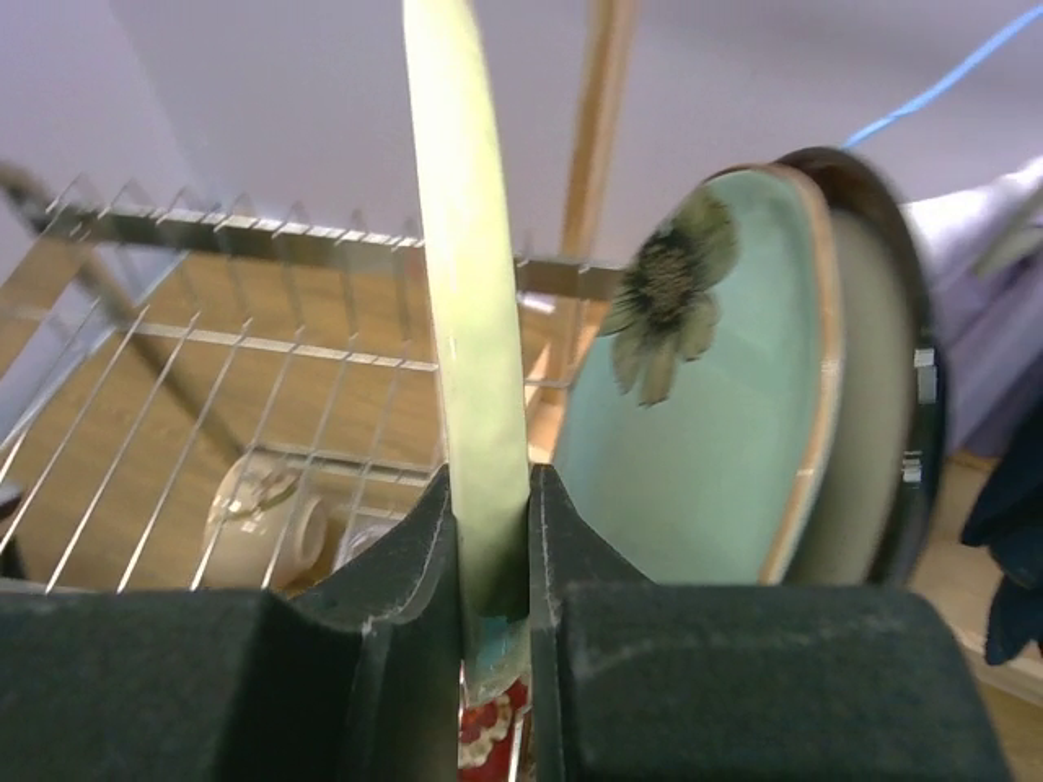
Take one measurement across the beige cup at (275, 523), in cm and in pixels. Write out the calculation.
Actual size ≈ 9.1 cm
Edge pixels: (209, 516), (324, 529)
Size in the image = √((324 − 209)² + (529 − 516)²) = 116 px
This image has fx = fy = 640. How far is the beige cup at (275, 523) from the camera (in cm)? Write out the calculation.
Distance = focal length × actual size ÷ size in the image = 640 × 9.1 ÷ 116 = 50.2 cm
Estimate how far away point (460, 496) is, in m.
0.109
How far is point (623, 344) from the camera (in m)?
0.293
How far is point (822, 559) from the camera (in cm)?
14.4
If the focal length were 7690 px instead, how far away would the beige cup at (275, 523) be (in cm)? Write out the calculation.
Distance = focal length × actual size ÷ size in the image = 7690 × 9.1 ÷ 116 = 603.3 cm
